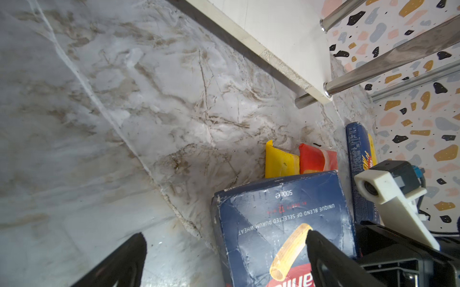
Which half, top or bottom, does the red-ended bag seen at <318, 160> occupy after the frame is given a three-quarter turn anticlockwise?
A) bottom
B) top
A) bottom

Say someone nudges the red-ended bag seen at <318, 160> straight toward the middle of the picture. Would it slide left or right?
A) left
B) right
A) left

